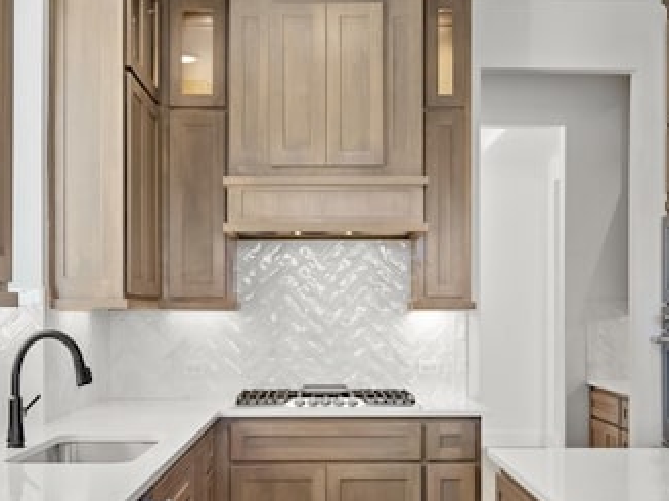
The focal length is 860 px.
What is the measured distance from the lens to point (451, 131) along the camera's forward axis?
4201 mm

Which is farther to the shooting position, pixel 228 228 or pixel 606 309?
pixel 606 309

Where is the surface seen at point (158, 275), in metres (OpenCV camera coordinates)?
(-0.83, 0.12, 4.06)

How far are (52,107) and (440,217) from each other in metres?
1.83

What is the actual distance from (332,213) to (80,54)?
127cm

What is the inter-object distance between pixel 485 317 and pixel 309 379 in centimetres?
397

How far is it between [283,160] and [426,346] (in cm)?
122

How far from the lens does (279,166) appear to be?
401 cm

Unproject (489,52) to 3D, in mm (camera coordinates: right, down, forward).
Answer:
(797, -1014, 4526)

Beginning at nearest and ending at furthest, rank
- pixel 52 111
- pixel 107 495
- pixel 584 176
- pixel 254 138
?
1. pixel 107 495
2. pixel 52 111
3. pixel 254 138
4. pixel 584 176

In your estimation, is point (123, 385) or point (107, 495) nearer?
point (107, 495)

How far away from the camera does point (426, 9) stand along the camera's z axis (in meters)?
4.25

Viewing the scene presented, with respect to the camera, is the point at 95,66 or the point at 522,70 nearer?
the point at 95,66

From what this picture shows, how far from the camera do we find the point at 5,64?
2018 mm

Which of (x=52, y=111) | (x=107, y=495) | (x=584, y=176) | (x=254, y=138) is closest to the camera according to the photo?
(x=107, y=495)

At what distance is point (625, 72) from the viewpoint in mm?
4634

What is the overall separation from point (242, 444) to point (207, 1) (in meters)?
2.12

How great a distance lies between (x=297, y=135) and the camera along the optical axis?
401cm

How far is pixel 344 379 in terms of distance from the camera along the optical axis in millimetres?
4402

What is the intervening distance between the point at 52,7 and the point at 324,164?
1320 millimetres

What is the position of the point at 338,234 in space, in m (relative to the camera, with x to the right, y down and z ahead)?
(0.02, -0.08, 4.17)

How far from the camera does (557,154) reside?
756 centimetres

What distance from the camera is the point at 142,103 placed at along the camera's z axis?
3.79 meters
